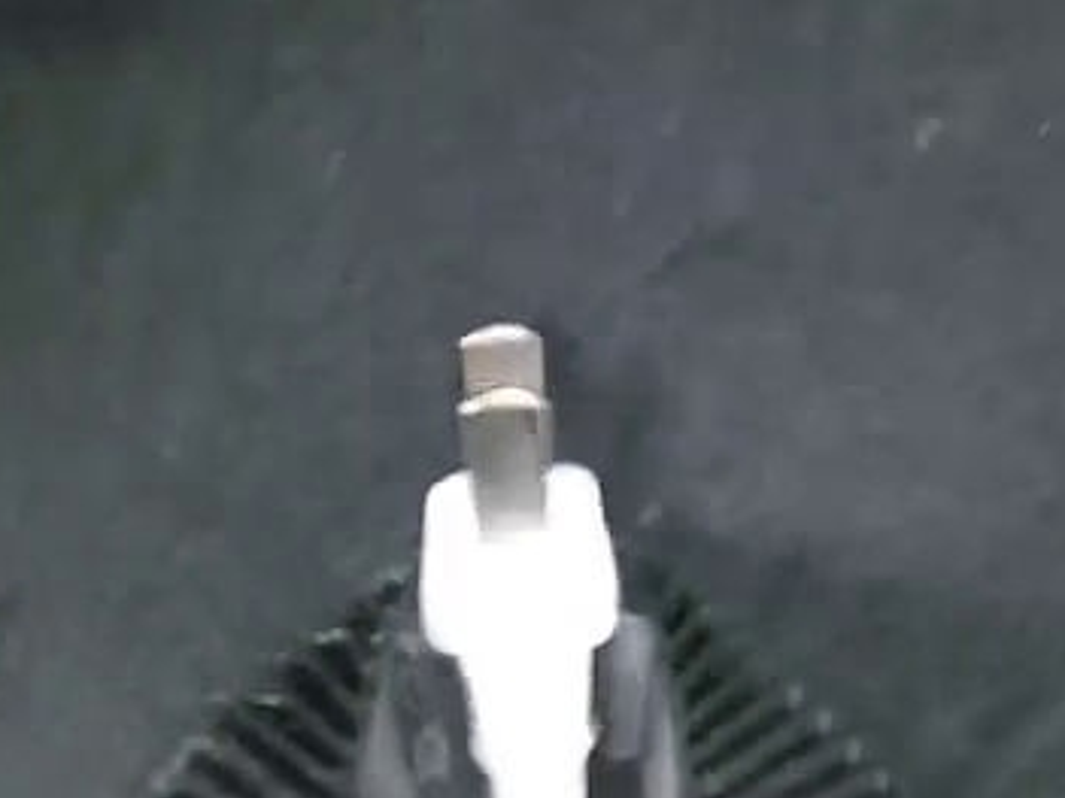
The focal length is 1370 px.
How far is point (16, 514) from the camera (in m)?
0.125
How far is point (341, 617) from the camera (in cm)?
11.8
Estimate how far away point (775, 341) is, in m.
0.120
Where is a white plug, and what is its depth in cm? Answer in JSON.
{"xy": [514, 571], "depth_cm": 11.0}
